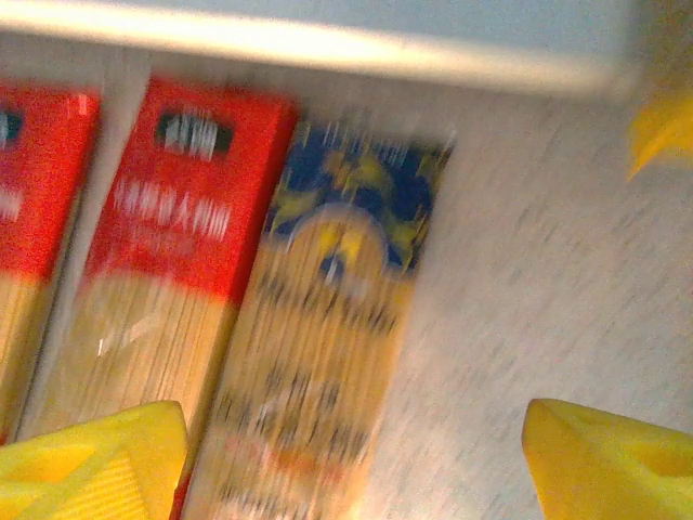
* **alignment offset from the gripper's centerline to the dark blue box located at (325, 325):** 1.2 centimetres left, 3.4 centimetres down
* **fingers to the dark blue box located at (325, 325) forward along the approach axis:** 8.7 centimetres
